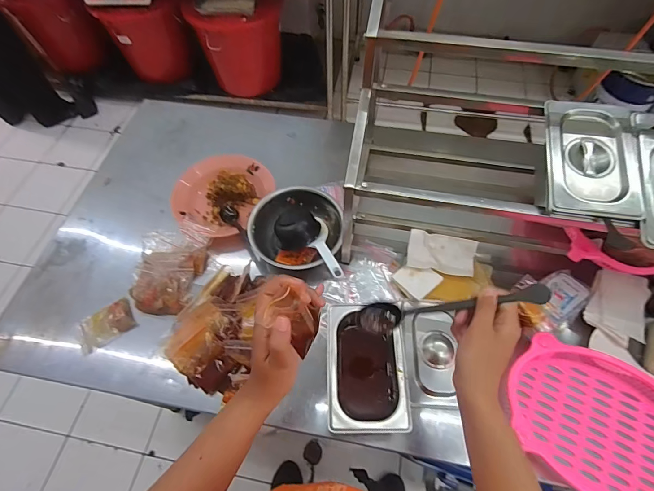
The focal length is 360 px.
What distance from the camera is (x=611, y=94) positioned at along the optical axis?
1.873 meters

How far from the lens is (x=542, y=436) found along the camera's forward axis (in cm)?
53.5

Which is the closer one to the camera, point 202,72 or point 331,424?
point 331,424

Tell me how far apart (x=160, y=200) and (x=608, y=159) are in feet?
2.669

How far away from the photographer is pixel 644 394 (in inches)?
22.00

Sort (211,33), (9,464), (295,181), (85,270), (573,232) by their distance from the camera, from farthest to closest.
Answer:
(211,33)
(9,464)
(295,181)
(85,270)
(573,232)

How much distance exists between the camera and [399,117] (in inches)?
85.25

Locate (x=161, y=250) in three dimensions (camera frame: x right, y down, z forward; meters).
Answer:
(-0.315, 0.010, 0.681)

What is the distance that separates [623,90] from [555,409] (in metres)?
2.035

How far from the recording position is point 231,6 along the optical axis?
68.38 inches

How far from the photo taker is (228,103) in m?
2.063

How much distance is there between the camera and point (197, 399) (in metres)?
0.602

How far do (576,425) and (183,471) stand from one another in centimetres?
56.5

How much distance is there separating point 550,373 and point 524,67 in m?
2.287

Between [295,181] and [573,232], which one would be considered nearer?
[573,232]

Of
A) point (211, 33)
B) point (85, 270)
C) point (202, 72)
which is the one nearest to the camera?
point (85, 270)

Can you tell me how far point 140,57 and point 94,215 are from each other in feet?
5.202

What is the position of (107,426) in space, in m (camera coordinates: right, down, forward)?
(-0.838, 0.690, 1.366)

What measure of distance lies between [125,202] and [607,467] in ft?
3.235

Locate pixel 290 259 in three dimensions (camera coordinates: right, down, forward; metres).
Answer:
(-0.070, 0.027, 0.685)

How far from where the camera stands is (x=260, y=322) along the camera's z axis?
35.0 cm

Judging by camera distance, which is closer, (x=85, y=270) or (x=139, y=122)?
(x=85, y=270)

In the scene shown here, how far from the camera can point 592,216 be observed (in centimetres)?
46.1
